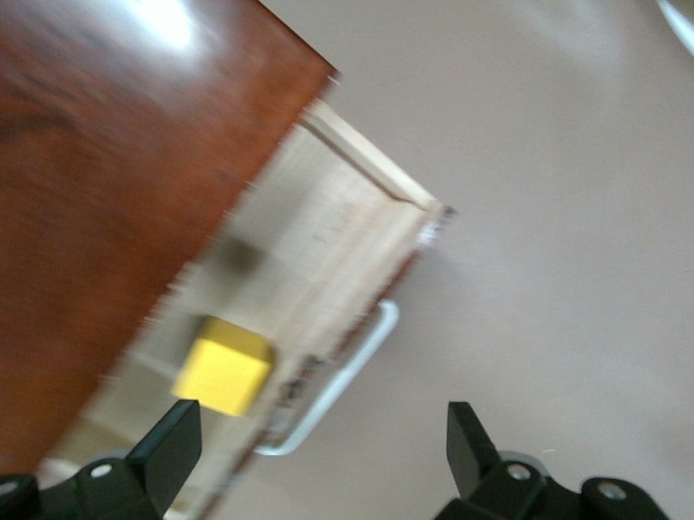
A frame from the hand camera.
- Measure how far the point at (561,86) and the pale tray floor at (324,249) are from each other. [inches]
= 13.7
- please estimate depth for the pale tray floor at (324,249)
[inches]
= 13.6
- How much more distant from the viewpoint is the point at (605,192) than the point at (42,321)? [inches]
= 10.6
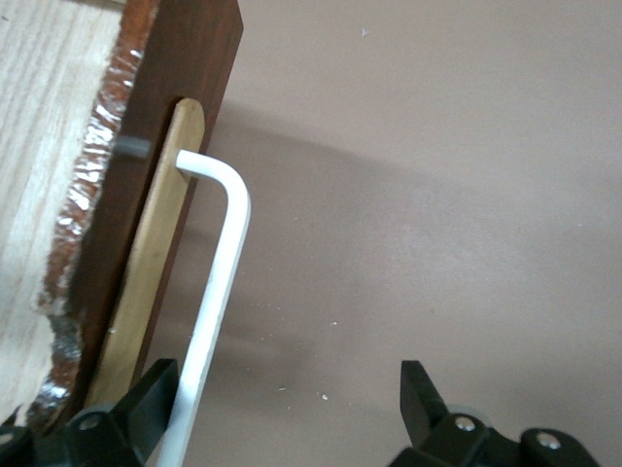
- Measure how far the point at (468,305) and the handle at (219,282) are from each other. [inches]
= 8.7
- please estimate depth for the handle at (219,282)
[inches]
= 5.4
- How much more distant from the viewpoint is the point at (270,318) than the point at (166,275)? [inches]
= 4.9
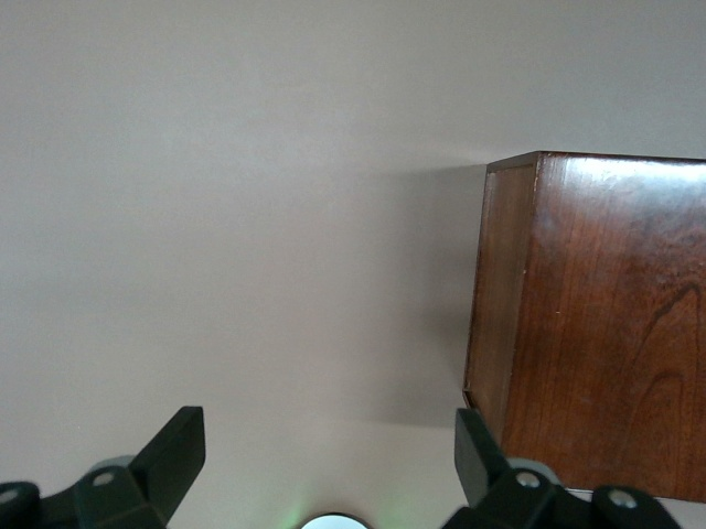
- Measure how far the point at (324,382) and the box at (590,319) are from each other. [inches]
= 15.8
- please estimate depth for the box at (590,319)
[inches]
= 16.2
